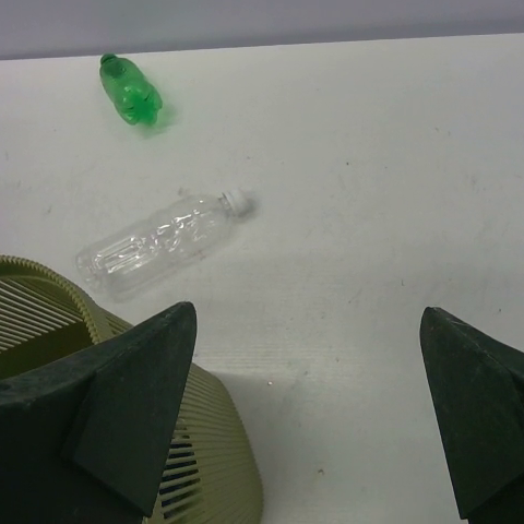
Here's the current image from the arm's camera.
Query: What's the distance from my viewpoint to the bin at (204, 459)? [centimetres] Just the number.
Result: 28.8
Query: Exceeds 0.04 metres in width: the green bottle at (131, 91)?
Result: Yes
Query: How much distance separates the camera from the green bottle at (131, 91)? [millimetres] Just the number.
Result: 564
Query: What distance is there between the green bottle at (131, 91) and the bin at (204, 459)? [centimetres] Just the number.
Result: 48.3
